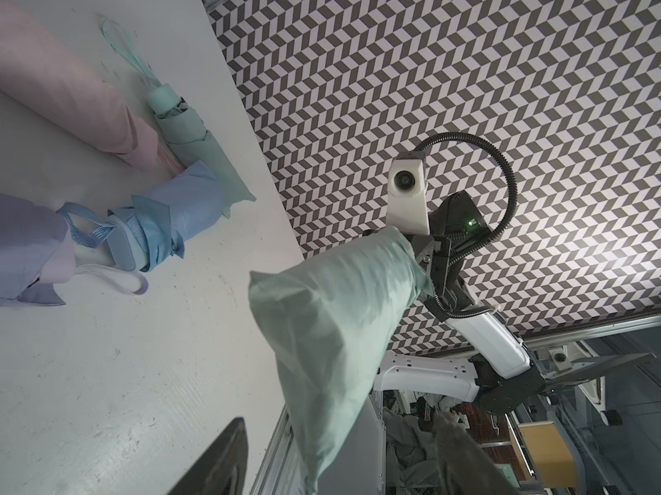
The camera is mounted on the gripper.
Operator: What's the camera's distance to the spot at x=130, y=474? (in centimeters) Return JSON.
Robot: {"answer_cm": 23.7}
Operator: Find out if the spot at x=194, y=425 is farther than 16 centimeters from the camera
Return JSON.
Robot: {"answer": true}
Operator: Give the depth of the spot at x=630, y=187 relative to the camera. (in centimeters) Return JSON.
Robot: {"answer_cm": 65.2}
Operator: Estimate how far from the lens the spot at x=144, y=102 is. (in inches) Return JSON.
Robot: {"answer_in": 15.0}
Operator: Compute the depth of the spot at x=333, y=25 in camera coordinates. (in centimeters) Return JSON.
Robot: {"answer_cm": 65.2}
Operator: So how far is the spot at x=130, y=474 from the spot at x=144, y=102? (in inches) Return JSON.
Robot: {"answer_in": 16.0}
